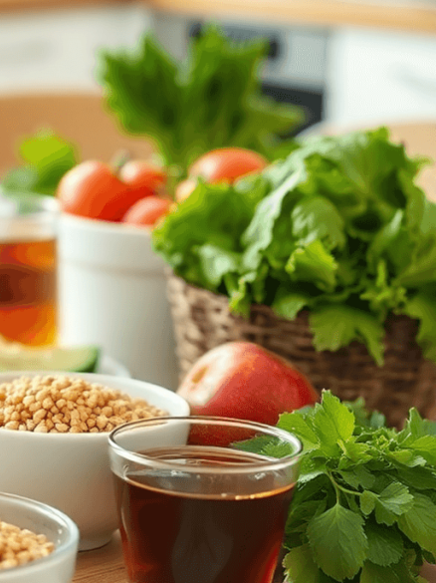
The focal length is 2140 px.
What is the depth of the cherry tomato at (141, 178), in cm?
151.2
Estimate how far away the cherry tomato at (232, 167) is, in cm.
146.5
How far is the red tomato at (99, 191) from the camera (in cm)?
148.0
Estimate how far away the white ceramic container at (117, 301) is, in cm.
141.8
